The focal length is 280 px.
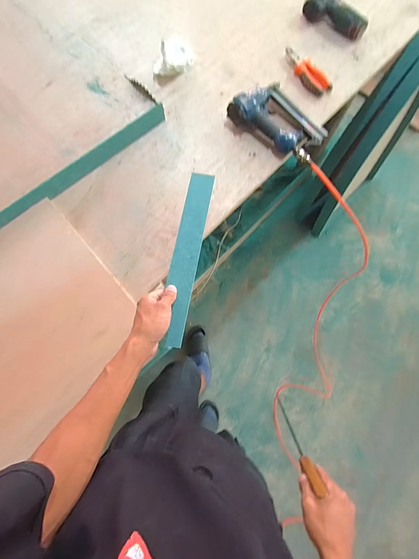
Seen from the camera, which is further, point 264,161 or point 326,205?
point 326,205

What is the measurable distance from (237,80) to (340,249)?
1039mm

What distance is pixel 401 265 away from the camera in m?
1.506

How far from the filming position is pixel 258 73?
0.790 meters

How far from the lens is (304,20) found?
0.836 meters

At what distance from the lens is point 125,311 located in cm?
63.4

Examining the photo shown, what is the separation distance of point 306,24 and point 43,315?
1078 millimetres

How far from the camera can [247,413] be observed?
1331mm

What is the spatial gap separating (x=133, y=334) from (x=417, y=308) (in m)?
1.588

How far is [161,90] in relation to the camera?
782mm

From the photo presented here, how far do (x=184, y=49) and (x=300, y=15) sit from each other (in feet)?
1.234

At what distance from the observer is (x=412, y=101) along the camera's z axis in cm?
116.4

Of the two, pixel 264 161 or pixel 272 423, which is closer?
pixel 264 161

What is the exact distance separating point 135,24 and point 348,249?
1.315 m

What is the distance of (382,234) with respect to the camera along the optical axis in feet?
5.086

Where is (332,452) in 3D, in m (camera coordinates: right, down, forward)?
(0.557, 0.786, 1.279)

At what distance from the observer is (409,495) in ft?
4.117

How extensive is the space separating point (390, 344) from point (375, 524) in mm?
780

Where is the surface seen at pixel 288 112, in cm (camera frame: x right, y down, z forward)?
(21.1, -44.7, 75.4)

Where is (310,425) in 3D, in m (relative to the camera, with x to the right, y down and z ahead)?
(0.475, 0.683, 1.318)
